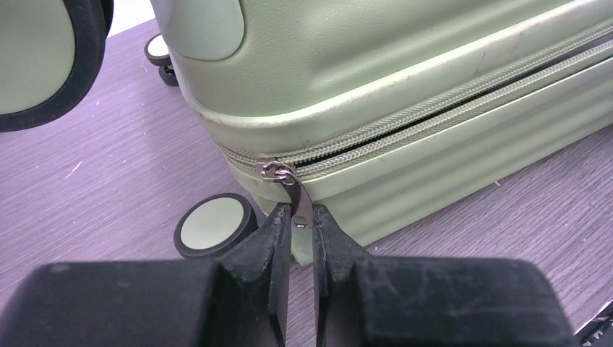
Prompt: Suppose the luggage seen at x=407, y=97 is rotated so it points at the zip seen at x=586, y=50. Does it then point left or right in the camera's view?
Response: Right

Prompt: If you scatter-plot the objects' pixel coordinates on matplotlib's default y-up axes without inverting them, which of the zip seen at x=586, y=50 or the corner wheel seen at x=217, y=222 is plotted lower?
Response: The zip

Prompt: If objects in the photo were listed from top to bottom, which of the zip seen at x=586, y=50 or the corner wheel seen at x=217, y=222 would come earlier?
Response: The zip

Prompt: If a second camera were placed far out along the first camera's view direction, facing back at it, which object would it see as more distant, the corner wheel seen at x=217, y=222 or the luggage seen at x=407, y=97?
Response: The luggage

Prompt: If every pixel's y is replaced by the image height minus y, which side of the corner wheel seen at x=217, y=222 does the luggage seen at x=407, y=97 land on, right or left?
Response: Right

